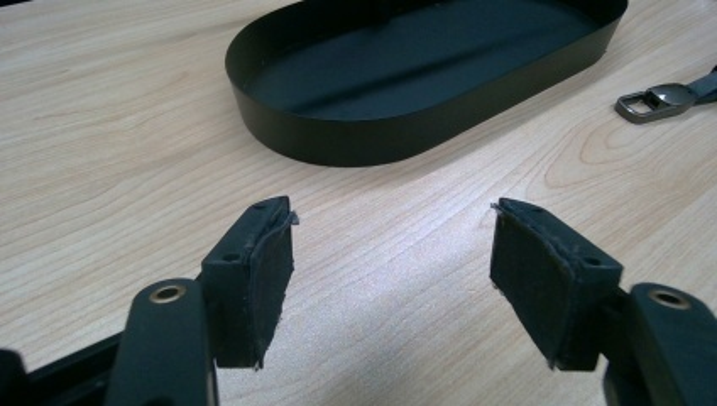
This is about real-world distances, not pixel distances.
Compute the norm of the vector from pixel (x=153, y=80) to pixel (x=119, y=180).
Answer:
approx 10.1 centimeters
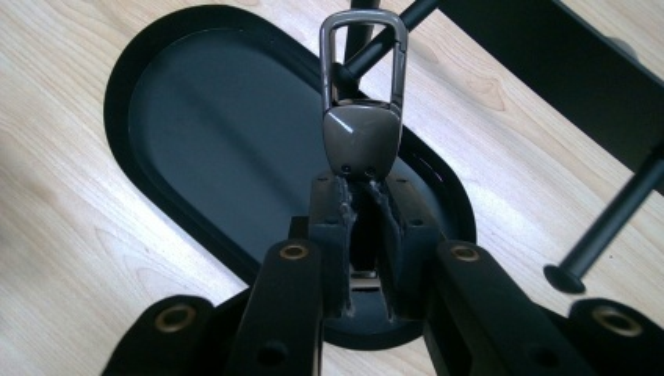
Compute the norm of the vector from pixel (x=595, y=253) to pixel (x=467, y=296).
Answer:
approx 3.2 centimeters
